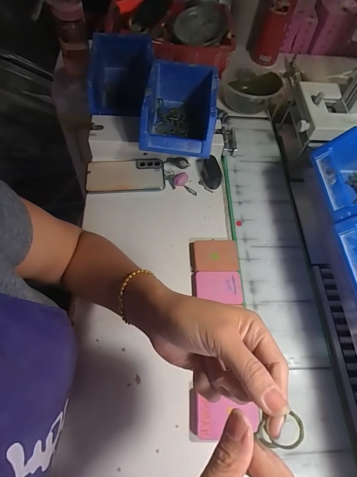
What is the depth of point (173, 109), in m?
0.503
